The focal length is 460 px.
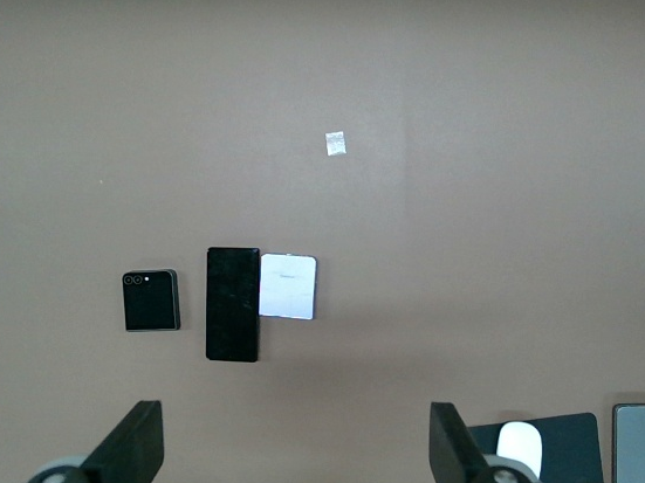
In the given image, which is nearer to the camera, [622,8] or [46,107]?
[622,8]

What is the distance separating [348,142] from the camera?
604 millimetres

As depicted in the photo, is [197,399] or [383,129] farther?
[197,399]

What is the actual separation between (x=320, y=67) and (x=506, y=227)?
0.33m

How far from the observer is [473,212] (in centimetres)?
60.1

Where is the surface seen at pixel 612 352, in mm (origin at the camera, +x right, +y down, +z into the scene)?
(391, 150, 602)

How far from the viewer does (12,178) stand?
25.08 inches

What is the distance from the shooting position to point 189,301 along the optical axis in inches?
25.02

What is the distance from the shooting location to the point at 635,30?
57.0 centimetres

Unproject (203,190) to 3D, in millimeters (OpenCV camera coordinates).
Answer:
(-163, -71, 622)

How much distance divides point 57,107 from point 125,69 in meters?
0.11

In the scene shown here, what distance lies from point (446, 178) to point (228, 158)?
0.29m

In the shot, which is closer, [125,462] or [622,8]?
[125,462]

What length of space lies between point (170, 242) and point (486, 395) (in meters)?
0.48

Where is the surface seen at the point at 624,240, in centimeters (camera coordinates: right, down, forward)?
(39.9, -0.2, 59.1)

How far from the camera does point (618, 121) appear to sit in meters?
0.58

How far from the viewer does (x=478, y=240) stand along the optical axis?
0.60m

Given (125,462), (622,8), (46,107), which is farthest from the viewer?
(46,107)

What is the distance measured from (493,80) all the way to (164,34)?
17.36 inches

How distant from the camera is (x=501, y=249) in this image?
60.2cm

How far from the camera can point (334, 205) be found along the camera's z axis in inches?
24.11

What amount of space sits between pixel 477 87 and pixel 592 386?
43.2 centimetres

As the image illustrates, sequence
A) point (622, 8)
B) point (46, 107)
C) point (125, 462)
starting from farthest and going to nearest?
point (46, 107) → point (622, 8) → point (125, 462)
